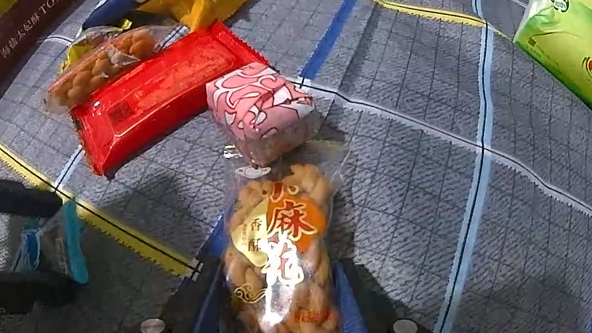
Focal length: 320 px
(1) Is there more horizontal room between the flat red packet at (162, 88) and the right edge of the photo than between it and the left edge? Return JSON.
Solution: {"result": "yes"}
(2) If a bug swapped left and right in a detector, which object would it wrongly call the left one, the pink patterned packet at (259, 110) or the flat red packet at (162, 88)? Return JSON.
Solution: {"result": "the pink patterned packet"}
